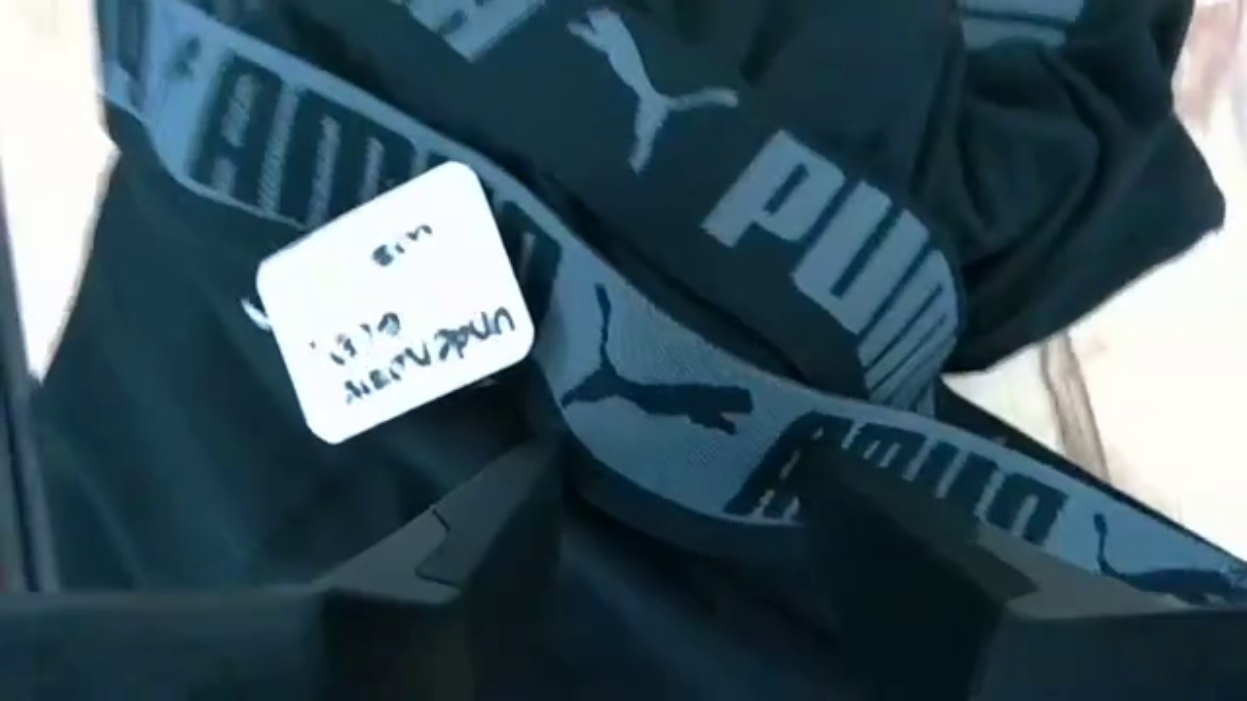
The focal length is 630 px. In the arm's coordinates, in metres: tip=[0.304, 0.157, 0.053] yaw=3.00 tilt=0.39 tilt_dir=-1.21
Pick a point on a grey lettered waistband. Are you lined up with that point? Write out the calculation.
Grey lettered waistband: pixel (663, 398)
Going straight down, the gripper lands at: (688, 462)
Gap right in the picture ≈ -0.004 m
Gap up in the picture ≈ 0.011 m
Picture right, in the arm's axes = (cos(yaw), sin(yaw)) = (cos(3.00), sin(3.00)) = (-0.990, 0.141)
Picture up, in the arm's axes = (-sin(yaw), cos(yaw)) = (-0.141, -0.990)
Move = gap right × picture right + gap up × picture up = -0.004 × (-0.990, 0.141) + 0.011 × (-0.141, -0.990) = (0.002, -0.011) m
New position = tip + move = (0.304, 0.157) + (0.002, -0.011) = (0.306, 0.146) m
Distance to move = √(0.002² + (-0.011)²) = 0.011 m
Lined up (within 0.02 m)? 0.011 < 0.02, so yes
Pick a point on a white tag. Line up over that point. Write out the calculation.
White tag: pixel (390, 302)
Going straight down, the gripper lands at: (688, 462)
Gap right in the picture ≈ -0.050 m
Gap up in the picture ≈ 0.027 m
Picture right, in the arm's axes = (cos(yaw), sin(yaw)) = (cos(3.00), sin(3.00)) = (-0.990, 0.141)
Picture up, in the arm's axes = (-sin(yaw), cos(yaw)) = (-0.141, -0.990)
Move = gap right × picture right + gap up × picture up = -0.050 × (-0.990, 0.141) + 0.027 × (-0.141, -0.990) = (0.046, -0.034) m
New position = tip + move = (0.304, 0.157) + (0.046, -0.034) = (0.350, 0.123) m
Distance to move = √(0.046² + (-0.034)²) = 0.057 m
Already lined up (within 0.02 m)? 0.057 ≥ 0.02, so no
